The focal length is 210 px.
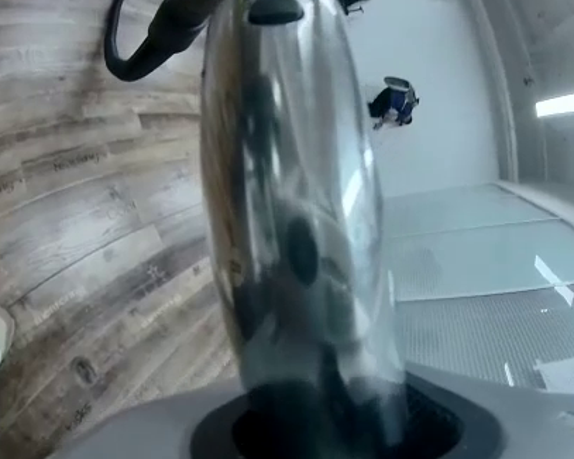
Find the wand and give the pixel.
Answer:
[289,185]

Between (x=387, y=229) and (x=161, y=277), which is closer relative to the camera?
(x=161, y=277)

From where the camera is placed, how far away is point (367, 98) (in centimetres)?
377.5

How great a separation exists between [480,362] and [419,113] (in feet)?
14.173

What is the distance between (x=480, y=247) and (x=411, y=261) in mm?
633

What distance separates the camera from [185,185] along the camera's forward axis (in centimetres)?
85.0

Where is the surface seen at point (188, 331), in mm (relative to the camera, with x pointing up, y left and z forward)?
(-354, 375, 722)

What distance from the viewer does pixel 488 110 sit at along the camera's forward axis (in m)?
2.706

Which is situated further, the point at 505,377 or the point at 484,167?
the point at 484,167

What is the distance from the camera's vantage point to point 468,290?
0.986 meters

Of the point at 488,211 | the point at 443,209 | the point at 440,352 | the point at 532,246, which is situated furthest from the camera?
the point at 443,209

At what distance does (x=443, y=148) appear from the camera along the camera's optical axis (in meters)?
3.369

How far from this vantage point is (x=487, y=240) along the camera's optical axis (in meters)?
1.373

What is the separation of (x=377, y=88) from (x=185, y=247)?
447.6 cm

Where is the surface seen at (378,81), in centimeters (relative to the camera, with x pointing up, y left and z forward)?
(293.6, -159.4, 354.8)

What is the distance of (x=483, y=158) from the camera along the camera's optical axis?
9.929 ft

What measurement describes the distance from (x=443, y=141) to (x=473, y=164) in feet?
2.460

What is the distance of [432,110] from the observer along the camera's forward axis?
3255mm
